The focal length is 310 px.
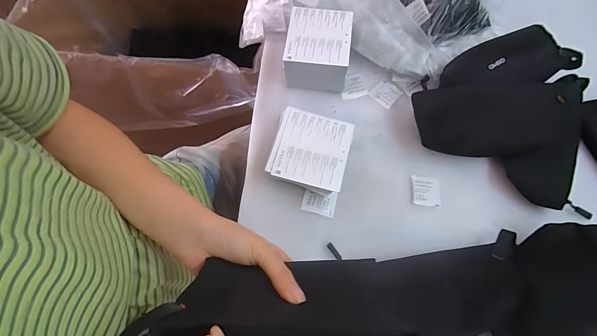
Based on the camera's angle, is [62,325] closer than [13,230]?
No

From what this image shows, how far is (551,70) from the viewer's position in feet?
1.450

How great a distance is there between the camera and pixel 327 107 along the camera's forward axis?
18.46 inches

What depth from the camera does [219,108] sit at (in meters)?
0.738

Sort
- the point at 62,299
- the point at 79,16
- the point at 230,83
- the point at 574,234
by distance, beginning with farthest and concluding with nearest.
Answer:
1. the point at 79,16
2. the point at 230,83
3. the point at 574,234
4. the point at 62,299

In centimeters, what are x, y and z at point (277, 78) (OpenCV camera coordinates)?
(-3.4, -14.4, 49.7)

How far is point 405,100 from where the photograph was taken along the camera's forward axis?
0.472 meters

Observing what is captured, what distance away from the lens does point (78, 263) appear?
0.232 metres

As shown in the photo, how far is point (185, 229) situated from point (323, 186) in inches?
6.85

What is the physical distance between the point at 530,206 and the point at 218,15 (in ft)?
3.750

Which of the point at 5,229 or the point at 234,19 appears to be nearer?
the point at 5,229

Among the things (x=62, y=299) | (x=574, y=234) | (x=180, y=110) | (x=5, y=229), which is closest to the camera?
(x=5, y=229)

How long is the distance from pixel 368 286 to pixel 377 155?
21.7cm

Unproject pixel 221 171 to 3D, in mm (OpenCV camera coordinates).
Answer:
(-125, 6, 500)

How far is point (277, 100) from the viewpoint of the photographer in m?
0.472

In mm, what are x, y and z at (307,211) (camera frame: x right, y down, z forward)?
(12, 56, 401)

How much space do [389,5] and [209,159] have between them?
0.363 meters

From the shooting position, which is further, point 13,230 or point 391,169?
point 391,169

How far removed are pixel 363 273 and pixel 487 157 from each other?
0.878ft

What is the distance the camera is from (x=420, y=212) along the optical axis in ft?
1.348

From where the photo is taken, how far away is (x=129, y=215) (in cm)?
29.7

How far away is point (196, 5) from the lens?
3.702 feet

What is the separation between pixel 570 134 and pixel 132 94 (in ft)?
2.830
